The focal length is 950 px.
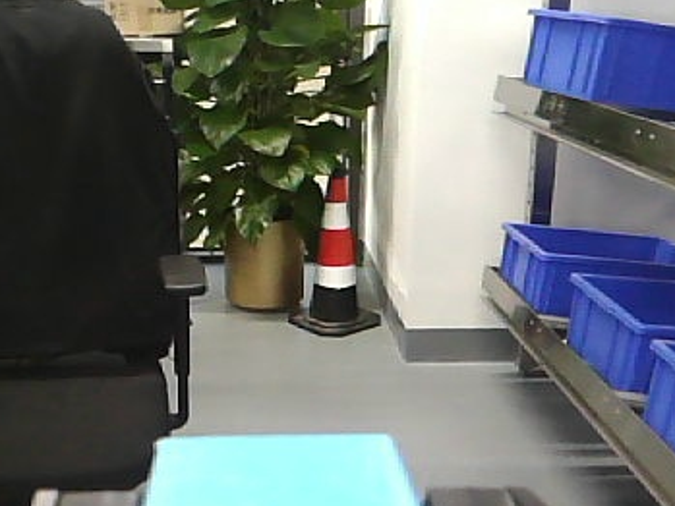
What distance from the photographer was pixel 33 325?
185.9cm

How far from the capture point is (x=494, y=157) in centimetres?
272.4

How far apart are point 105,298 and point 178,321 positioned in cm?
20.7

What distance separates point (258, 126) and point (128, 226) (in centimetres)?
115.8

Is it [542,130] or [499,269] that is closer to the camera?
[542,130]

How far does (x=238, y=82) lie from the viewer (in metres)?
2.976

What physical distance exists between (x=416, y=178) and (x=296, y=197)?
1.527 feet

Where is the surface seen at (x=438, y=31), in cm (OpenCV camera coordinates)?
(26.8, -59.6, 265.2)

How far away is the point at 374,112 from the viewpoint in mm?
3365

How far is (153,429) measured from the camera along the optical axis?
1576 mm

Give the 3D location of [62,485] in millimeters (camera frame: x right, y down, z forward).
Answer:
(-417, 354, 1424)

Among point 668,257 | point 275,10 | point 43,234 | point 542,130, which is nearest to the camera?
point 43,234

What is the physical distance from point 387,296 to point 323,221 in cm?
32.0

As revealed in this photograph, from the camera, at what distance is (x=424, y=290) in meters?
2.836

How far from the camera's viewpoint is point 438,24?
264.8 cm

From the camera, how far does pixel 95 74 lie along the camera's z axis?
6.055 feet

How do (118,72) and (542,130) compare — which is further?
(542,130)
